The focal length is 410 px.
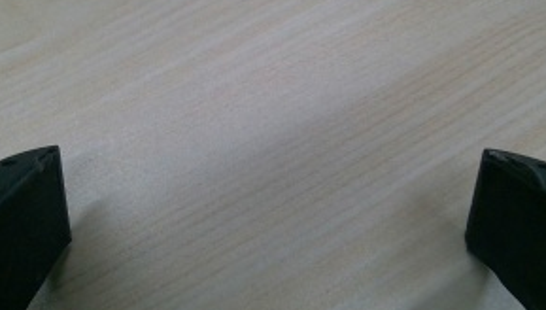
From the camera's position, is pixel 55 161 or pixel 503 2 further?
pixel 503 2

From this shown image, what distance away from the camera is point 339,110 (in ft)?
0.38

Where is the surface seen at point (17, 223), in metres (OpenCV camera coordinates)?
(-0.044, 0.012, 0.066)

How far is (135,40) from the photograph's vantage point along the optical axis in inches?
4.74

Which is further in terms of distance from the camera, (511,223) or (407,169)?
(407,169)

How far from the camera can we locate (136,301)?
93 mm

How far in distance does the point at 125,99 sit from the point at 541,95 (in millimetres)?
119

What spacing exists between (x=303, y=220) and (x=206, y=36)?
6.2cm

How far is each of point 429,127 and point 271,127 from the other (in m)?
0.04

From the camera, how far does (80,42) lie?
11.8 cm

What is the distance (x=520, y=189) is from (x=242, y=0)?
0.304ft

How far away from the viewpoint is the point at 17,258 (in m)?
0.07

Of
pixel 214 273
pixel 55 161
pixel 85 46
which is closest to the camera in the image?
pixel 55 161

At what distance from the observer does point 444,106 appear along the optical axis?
12.0 centimetres

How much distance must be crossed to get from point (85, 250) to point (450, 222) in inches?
3.58

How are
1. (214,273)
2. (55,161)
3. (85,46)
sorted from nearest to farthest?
(55,161) < (214,273) < (85,46)

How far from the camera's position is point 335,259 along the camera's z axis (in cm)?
10.2

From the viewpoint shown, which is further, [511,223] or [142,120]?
[142,120]

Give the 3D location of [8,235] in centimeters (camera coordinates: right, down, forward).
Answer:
(-4.4, 1.3, 6.4)

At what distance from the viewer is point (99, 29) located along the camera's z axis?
121mm

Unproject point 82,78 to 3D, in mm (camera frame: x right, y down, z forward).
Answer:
(-56, -22, 114)

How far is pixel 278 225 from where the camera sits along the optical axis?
104 millimetres

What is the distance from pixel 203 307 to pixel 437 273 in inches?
2.23
